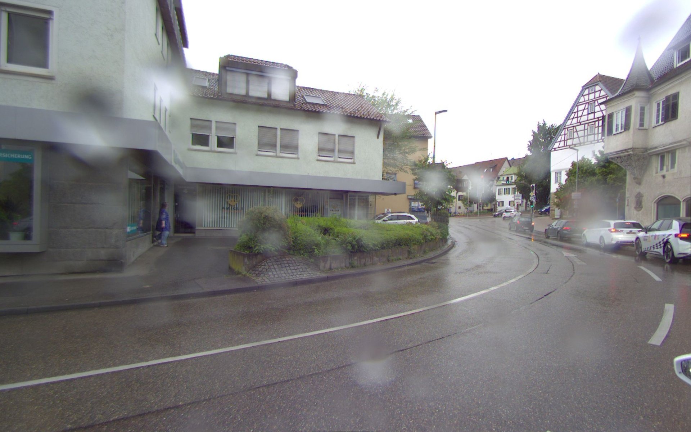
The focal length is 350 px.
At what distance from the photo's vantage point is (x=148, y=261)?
9.81m

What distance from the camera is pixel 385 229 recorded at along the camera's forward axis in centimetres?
1347

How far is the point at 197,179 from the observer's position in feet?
57.4

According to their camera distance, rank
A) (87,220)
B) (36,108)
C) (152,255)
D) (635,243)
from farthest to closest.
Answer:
(635,243)
(152,255)
(87,220)
(36,108)

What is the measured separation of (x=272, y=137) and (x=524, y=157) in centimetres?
7048

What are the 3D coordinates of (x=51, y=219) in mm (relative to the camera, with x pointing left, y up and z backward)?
(6869, -29, -8201)

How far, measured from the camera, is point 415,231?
1524 cm

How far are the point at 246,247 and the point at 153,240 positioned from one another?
6.24m

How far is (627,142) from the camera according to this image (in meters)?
22.5

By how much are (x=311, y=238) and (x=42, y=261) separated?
643cm

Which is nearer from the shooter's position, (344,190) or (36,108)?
(36,108)

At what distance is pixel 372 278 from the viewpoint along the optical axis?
11856 millimetres

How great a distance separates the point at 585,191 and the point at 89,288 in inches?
1838

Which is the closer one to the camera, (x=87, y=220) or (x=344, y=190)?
(x=87, y=220)

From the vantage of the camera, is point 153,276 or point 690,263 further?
point 690,263

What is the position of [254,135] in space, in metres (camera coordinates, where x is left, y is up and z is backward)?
(4.88, 4.15, -18.48)

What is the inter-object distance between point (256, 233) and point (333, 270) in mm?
2445

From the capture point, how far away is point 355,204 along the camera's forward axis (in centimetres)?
2061

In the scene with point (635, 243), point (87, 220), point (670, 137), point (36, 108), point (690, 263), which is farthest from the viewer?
point (670, 137)

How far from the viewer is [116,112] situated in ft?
28.5

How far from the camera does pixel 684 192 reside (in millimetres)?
19467

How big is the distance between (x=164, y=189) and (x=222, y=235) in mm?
3441

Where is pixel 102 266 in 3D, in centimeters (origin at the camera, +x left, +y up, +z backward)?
(596, -111, -860)
